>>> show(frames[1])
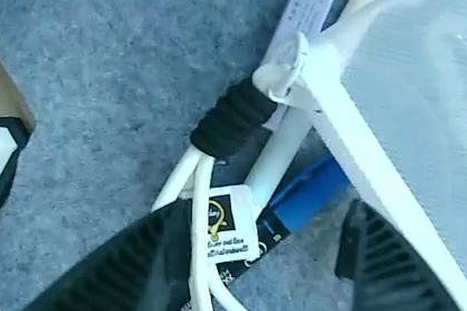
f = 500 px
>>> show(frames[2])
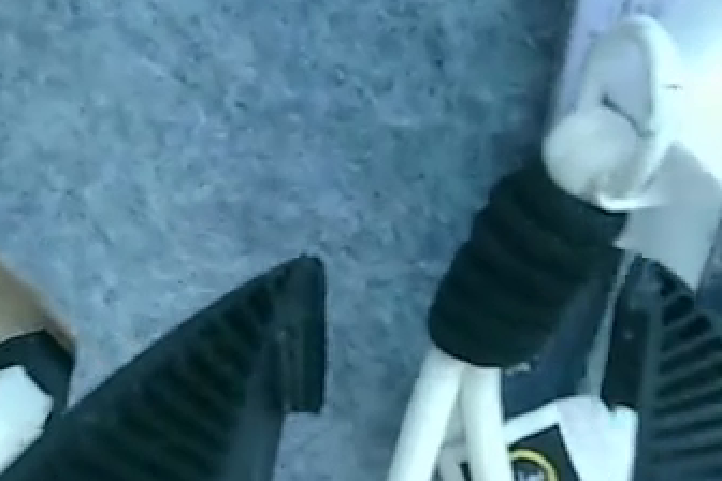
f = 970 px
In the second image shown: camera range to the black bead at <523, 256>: 13 cm
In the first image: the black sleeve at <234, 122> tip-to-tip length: 3 cm
